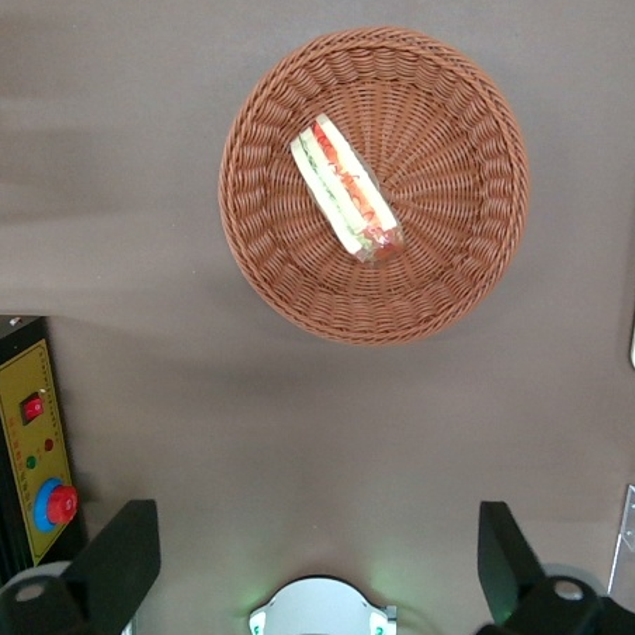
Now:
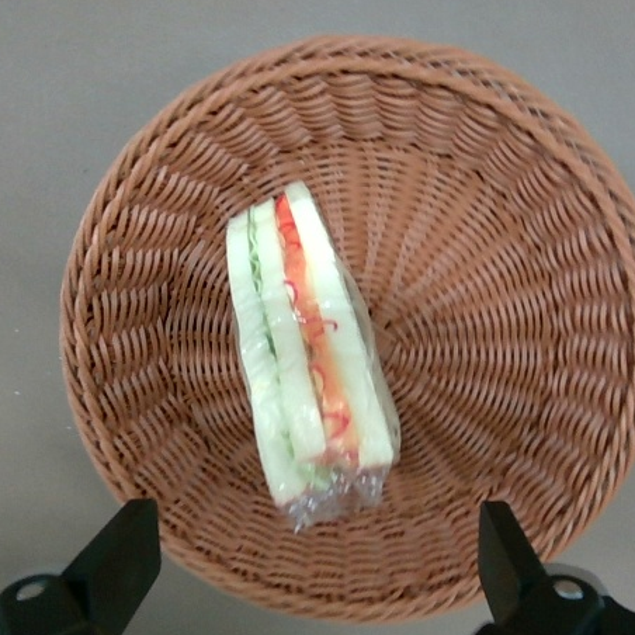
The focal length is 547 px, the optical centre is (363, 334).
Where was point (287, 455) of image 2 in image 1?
[351, 235]
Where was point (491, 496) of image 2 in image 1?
[462, 263]
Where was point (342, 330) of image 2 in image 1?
[361, 178]
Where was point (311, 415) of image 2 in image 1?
[357, 215]
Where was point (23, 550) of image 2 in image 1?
[216, 360]
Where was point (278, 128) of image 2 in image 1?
[304, 88]
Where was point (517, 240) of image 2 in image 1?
[443, 117]
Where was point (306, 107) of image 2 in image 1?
[317, 73]
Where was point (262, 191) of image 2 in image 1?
[302, 124]
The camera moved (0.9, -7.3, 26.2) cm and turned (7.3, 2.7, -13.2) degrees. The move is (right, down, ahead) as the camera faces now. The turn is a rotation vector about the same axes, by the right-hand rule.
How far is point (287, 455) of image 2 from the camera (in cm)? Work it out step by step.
Match in image 1: (351, 235)
Lens distortion: small
Without the rotation = (351, 235) rotated by (-7.3, -2.7, 13.2) degrees = (340, 302)
Disparity in y = 302 − 455 = -153 px
Pixels from centre = 302 − 334 = -32 px
Depth = (focal length × move down − pixels from centre × move ahead) / disparity = (547 × (-7.3) − (-32) × 26.2) / (-153) = (-3993.1 − (-838.4)) / (-153) = -3154.7 / (-153) = 20.6 cm
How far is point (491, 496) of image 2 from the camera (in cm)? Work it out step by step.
Match in image 1: (462, 263)
Lens distortion: small
Without the rotation = (462, 263) rotated by (-7.3, -2.7, 13.2) degrees = (441, 354)
Disparity in y = 354 − 496 = -142 px
Pixels from centre = 354 − 334 = 20 px
Depth = (focal length × move down − pixels from centre × move ahead) / disparity = (547 × (-7.3) − 20 × 26.2) / (-142) = (-3993.1 − 524) / (-142) = -4517.1 / (-142) = 31.8 cm
